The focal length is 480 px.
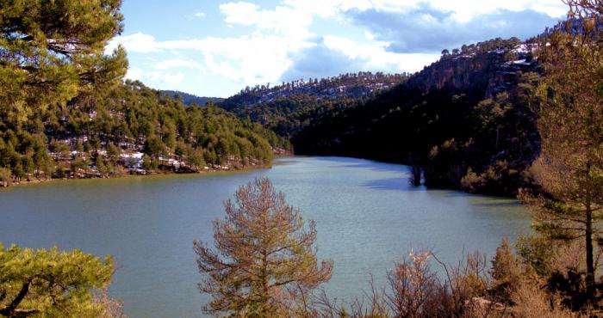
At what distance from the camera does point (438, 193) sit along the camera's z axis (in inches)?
2023

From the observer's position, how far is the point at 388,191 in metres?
52.4

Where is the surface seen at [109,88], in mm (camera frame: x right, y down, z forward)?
(-2969, -1087, 7371)

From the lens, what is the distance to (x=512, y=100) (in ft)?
201

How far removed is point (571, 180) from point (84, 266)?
11.4 meters

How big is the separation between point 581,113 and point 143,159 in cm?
7706

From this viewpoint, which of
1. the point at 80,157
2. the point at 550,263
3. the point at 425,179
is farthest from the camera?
the point at 80,157

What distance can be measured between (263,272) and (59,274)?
10141 mm

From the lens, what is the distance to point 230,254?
16.2 m

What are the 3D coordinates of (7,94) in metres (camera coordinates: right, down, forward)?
(-3.56, -0.79, 5.76)

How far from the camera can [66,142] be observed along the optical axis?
7556 centimetres

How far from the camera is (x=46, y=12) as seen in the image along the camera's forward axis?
20.2ft

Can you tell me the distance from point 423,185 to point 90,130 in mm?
54108

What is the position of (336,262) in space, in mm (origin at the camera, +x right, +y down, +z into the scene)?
(1687, 5020, 23016)

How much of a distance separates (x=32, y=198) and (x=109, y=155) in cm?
3013

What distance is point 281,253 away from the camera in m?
18.8

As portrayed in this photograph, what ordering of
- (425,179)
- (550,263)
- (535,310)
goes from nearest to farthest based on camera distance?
(535,310), (550,263), (425,179)

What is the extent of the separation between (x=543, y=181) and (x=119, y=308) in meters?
14.4

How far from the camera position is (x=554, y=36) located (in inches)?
331

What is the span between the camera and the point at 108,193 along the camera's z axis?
52781 mm

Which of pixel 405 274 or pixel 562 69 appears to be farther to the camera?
pixel 562 69

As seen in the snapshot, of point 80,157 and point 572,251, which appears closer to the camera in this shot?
point 572,251

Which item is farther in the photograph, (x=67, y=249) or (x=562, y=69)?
(x=67, y=249)
